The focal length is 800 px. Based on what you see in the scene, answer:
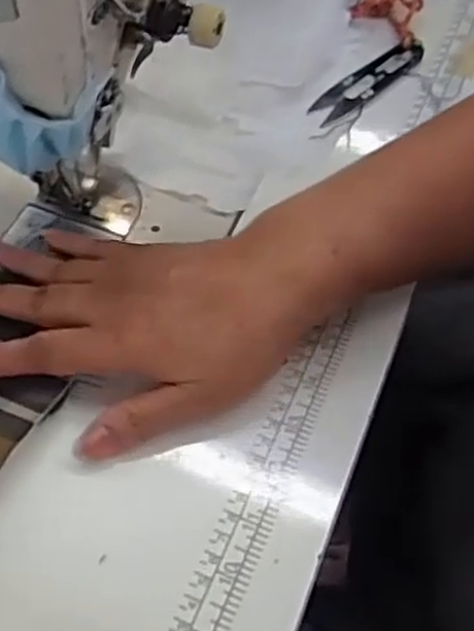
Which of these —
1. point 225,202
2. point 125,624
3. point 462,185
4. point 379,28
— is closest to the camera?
point 125,624

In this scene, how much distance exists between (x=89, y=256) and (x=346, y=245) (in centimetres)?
13.7

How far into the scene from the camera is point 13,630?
0.33m

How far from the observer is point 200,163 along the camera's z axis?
47.9 cm

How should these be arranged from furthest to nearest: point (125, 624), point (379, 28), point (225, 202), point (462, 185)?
1. point (379, 28)
2. point (225, 202)
3. point (462, 185)
4. point (125, 624)

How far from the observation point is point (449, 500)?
38.5cm

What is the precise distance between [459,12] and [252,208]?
0.814 ft

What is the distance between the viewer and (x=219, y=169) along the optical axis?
47.7cm

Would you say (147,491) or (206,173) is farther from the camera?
(206,173)

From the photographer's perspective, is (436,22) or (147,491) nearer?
(147,491)

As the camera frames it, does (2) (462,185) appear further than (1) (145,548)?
Yes

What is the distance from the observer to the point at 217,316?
0.36m

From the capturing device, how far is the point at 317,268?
0.37 meters

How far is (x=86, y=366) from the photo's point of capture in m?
0.37

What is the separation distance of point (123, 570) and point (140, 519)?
2.3cm

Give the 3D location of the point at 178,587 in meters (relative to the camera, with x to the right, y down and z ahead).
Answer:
(-0.025, 0.113, 0.342)

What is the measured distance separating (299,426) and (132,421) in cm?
7.9

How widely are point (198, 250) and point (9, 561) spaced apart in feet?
0.54

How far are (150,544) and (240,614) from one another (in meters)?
0.05

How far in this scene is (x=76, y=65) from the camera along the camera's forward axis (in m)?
0.33

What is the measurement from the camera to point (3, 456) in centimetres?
36.0

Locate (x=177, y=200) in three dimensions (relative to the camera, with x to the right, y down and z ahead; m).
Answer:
(-0.035, -0.068, 0.465)

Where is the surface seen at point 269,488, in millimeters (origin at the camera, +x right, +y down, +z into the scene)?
(14, 78, 368)
